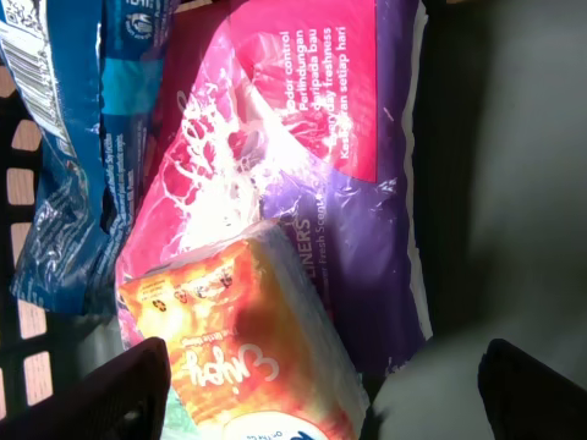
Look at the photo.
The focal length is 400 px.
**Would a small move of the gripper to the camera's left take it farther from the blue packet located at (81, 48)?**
No

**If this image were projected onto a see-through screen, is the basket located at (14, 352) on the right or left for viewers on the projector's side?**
Left

